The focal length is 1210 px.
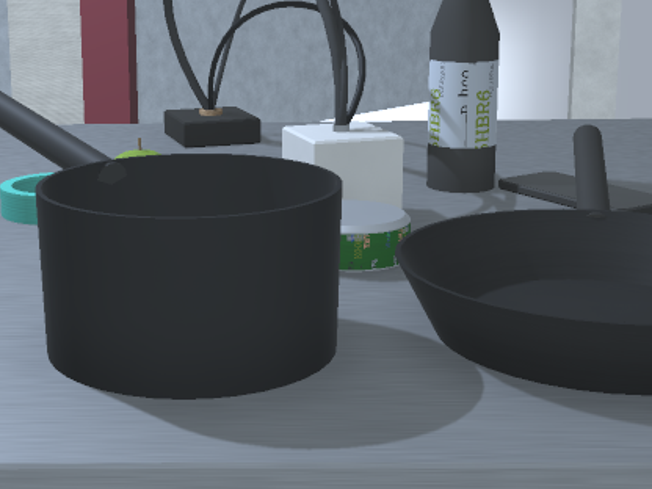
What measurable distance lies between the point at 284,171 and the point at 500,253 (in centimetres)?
16.6

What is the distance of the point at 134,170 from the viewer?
737 millimetres

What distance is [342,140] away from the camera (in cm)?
92.1

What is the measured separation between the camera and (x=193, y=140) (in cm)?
128.0

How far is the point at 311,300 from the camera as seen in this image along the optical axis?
0.636m

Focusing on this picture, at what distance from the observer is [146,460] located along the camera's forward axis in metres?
0.545

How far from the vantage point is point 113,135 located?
135.5 cm

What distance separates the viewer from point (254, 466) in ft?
1.786

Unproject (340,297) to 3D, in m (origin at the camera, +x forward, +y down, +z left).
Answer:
(0.782, 0.034, -0.009)

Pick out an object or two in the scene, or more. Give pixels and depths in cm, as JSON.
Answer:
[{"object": "pan", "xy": [615, 284], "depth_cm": 80.3}, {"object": "bottle", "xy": [463, 74], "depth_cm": 105.0}, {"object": "pot", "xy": [181, 273], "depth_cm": 59.4}]

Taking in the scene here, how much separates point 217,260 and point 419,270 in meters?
0.183

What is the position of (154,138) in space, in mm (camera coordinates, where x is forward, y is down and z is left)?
(1337, -118, 191)

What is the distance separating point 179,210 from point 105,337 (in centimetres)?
15.8

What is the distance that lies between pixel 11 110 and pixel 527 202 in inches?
17.96

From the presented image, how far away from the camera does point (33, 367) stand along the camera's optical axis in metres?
0.652
